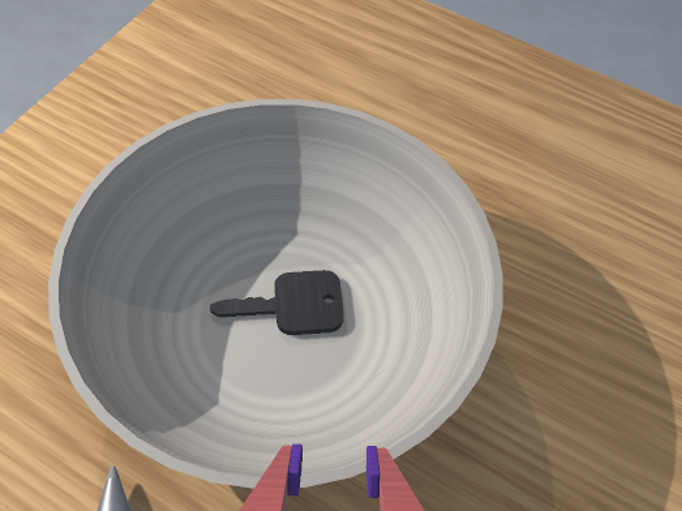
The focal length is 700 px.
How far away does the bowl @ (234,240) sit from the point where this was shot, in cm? The depth of the bowl @ (234,240) is 27.7 cm.
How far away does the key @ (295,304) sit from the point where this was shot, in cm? Relative to the camera, the key @ (295,304) sits at a depth of 26.1 cm.
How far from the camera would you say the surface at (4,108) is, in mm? The z-distance from the camera to the surface at (4,108) is 1123 mm.
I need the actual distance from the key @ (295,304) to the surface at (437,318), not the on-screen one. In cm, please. Between the key @ (295,304) and the surface at (437,318), the distance is 5.3 cm.
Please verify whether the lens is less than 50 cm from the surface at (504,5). no
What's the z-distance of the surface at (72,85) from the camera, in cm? The distance between the lens and the surface at (72,85) is 32.5 cm.
